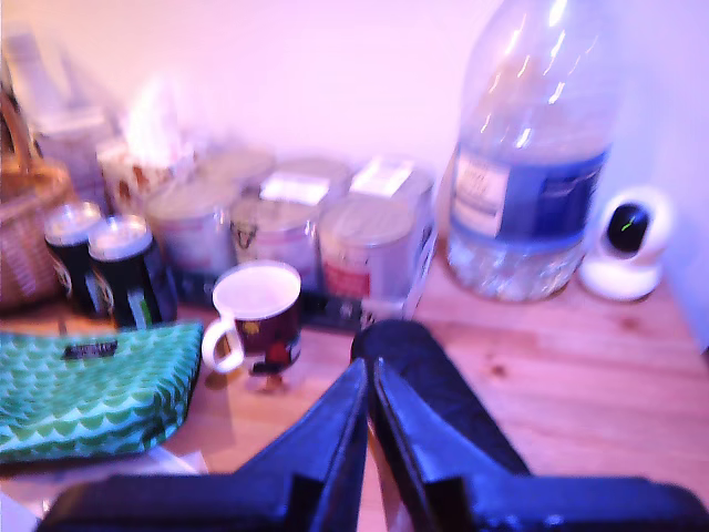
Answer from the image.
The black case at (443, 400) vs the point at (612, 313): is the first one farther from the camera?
No
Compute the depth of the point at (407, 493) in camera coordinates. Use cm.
Along the camera's viewing axis, the point at (407, 493) is 8.7 centimetres out.
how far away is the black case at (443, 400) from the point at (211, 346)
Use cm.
The actual distance between the point at (211, 346) and the black case at (443, 400) is close to 20.8 centimetres.
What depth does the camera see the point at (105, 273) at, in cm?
The distance between the lens and the point at (105, 273) is 49.5 centimetres.
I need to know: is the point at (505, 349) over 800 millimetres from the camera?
No
